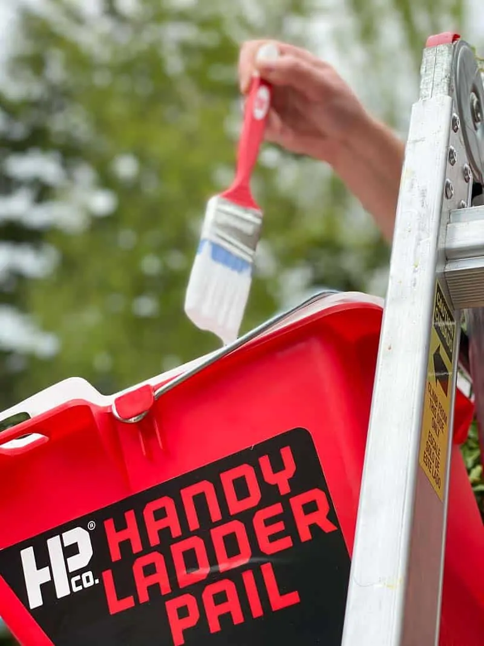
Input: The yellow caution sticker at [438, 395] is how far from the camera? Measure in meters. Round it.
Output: 0.73 meters
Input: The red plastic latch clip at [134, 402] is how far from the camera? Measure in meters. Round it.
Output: 0.84 meters
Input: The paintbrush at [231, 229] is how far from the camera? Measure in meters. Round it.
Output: 1.07 meters
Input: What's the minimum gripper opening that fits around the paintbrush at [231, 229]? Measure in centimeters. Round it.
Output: 5 centimeters
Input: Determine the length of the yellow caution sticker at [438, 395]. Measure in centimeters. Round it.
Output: 13 centimeters
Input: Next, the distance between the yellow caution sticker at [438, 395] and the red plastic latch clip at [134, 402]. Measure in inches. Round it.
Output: 9 inches
